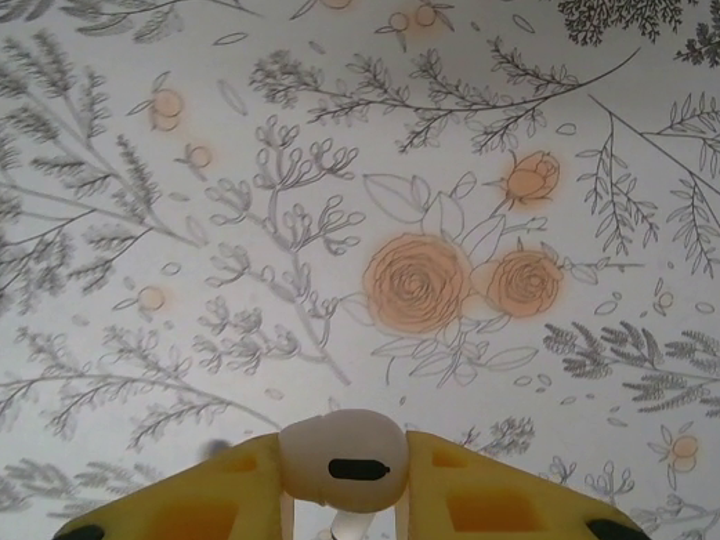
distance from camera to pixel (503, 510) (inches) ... 2.9
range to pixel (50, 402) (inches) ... 7.9
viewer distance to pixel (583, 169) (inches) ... 7.7
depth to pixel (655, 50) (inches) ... 7.3
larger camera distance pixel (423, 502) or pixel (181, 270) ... pixel (181, 270)
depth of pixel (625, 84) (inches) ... 7.4
